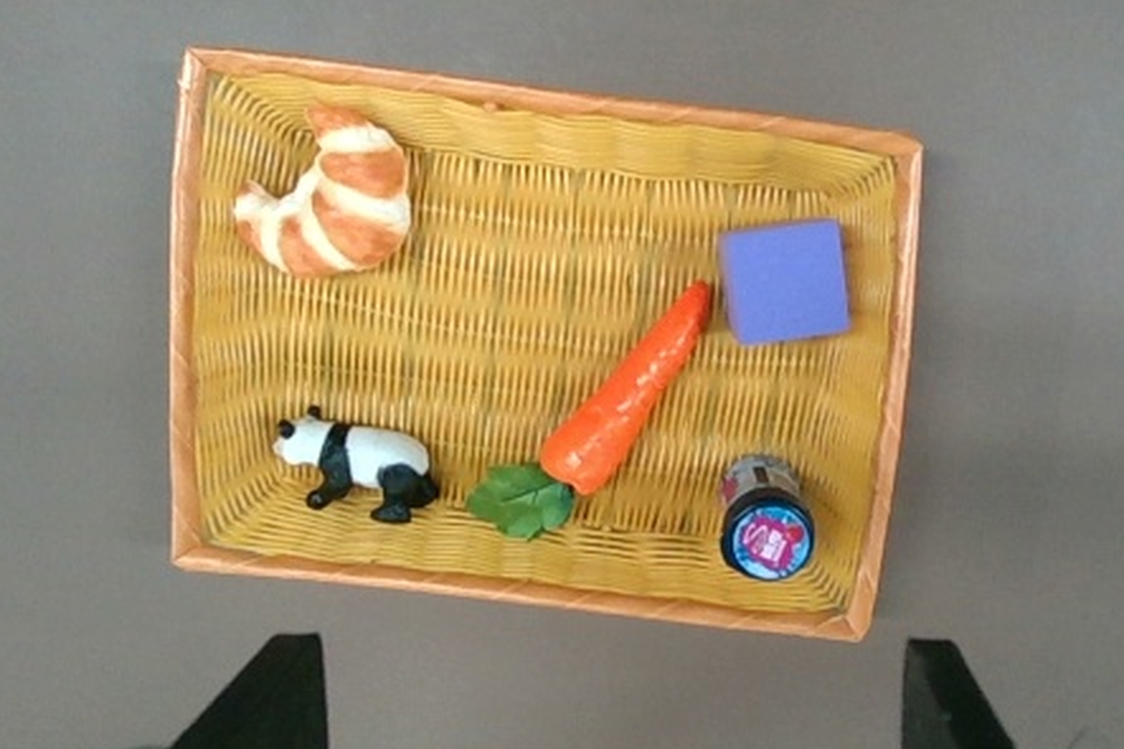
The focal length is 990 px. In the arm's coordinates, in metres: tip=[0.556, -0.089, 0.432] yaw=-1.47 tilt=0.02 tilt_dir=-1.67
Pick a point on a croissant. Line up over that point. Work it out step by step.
Croissant: pixel (343, 219)
Where the gripper would land: (641, 371)
Gap right in the image ≈ -0.158 m
Gap up in the image ≈ 0.089 m
Image right, in the arm's axes = (cos(yaw), sin(yaw)) = (cos(-1.47), sin(-1.47)) = (0.101, -0.995)
Image up, in the arm's axes = (-sin(yaw), cos(yaw)) = (0.995, 0.101)
Move = gap right * image right + gap up * image up = -0.158 * (0.101, -0.995) + 0.089 * (0.995, 0.101) = (0.073, 0.166) m
Target = tip + move = (0.556, -0.089) + (0.073, 0.166) = (0.629, 0.077) m
Length of the move = sqrt(0.073^2 + 0.166^2) = 0.181 m
Lined up to begin with (within 0.02 m)? 0.181 >= 0.02, so no
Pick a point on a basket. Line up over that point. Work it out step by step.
Basket: pixel (569, 212)
Where the gripper would land: (641, 371)
Gap right in the image ≈ -0.040 m
Gap up in the image ≈ 0.091 m
Image right, in the arm's axes = (cos(yaw), sin(yaw)) = (cos(-1.47), sin(-1.47)) = (0.101, -0.995)
Image up, in the arm's axes = (-sin(yaw), cos(yaw)) = (0.995, 0.101)
Move = gap right * image right + gap up * image up = -0.040 * (0.101, -0.995) + 0.091 * (0.995, 0.101) = (0.087, 0.049) m
Target = tip + move = (0.556, -0.089) + (0.087, 0.049) = (0.643, -0.040) m
Length of the move = sqrt(0.087^2 + 0.049^2) = 0.100 m
Lined up to begin with (within 0.02 m)? 0.100 >= 0.02, so no
